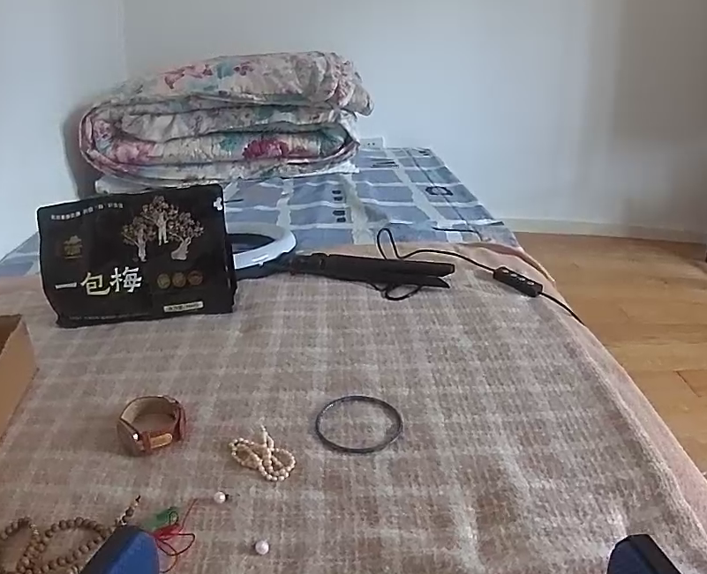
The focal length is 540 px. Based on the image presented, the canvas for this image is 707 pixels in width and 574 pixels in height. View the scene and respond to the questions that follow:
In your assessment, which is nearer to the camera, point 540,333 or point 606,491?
point 606,491

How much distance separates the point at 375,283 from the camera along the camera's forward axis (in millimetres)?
692

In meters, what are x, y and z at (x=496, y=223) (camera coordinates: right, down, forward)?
(0.262, -0.122, 0.980)

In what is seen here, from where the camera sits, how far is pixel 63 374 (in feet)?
1.67

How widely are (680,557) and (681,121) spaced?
201.6cm

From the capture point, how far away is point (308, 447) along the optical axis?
402 millimetres

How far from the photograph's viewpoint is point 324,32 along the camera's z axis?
5.426ft

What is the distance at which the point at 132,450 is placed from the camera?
0.40 m

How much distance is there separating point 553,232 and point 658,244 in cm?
44.9

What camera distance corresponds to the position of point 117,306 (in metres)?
0.60

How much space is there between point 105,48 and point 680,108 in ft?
6.63

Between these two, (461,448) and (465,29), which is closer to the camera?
(461,448)

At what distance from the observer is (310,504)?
13.76 inches

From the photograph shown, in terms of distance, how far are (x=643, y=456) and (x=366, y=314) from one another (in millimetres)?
339

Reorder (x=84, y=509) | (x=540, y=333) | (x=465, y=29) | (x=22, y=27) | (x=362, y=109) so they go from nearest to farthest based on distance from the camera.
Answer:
(x=84, y=509), (x=540, y=333), (x=22, y=27), (x=362, y=109), (x=465, y=29)

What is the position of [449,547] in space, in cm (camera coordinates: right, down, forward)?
(6.0, 16.2, 30.9)

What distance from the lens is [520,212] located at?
1.94m

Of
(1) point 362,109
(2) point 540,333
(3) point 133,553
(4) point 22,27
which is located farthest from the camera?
(1) point 362,109

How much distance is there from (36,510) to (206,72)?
1167mm

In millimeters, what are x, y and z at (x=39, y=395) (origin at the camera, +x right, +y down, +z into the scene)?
(-316, 97, 472)

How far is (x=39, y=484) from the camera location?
0.36 metres

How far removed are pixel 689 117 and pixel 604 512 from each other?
2018 mm

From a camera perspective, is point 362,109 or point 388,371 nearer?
point 388,371
